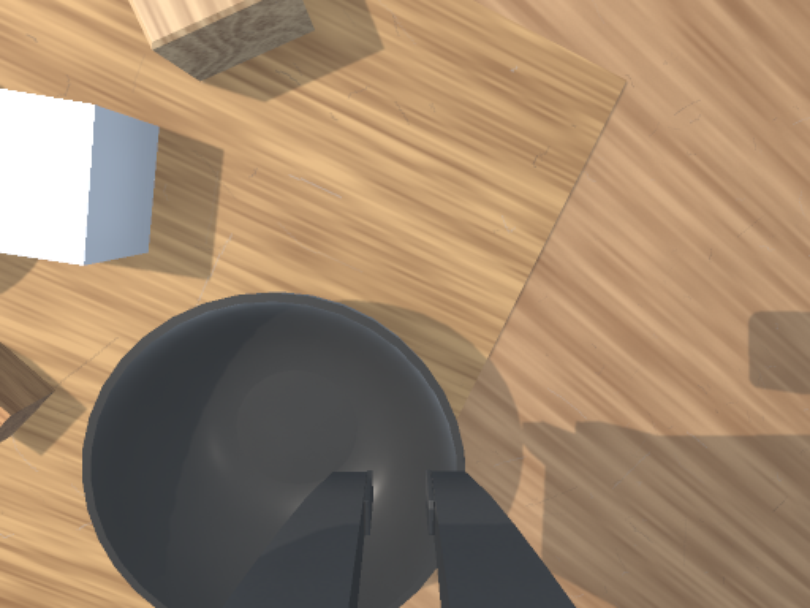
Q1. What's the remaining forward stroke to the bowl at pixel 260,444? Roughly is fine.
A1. 4 inches.

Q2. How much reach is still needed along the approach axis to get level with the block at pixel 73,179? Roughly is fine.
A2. 2 inches.

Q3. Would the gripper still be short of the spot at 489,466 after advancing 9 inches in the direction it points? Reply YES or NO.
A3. NO.

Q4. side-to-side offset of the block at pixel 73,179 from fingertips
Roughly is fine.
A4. Left by 4 inches.

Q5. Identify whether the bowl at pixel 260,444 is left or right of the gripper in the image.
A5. Left.

